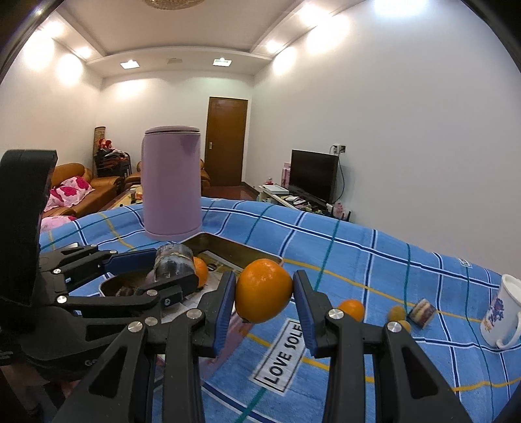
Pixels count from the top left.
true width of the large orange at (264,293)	3.2 cm
